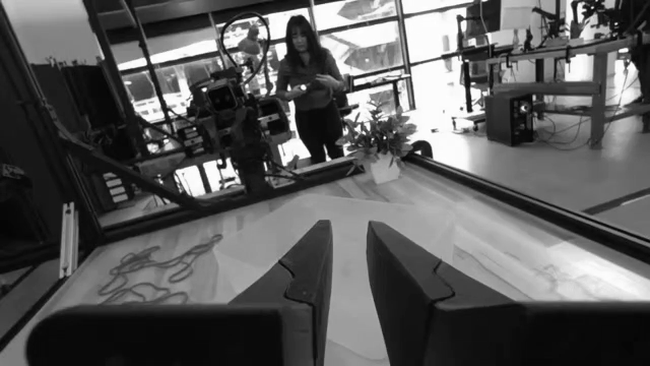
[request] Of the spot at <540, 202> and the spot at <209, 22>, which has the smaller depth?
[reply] The spot at <540, 202>
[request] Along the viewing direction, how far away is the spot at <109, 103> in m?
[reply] About 2.35 meters
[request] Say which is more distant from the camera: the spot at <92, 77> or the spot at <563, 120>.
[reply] The spot at <563, 120>
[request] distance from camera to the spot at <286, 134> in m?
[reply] About 0.59 meters
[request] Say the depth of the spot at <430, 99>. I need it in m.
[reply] About 5.18 meters
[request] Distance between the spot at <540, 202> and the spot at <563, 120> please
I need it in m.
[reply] About 3.78 meters
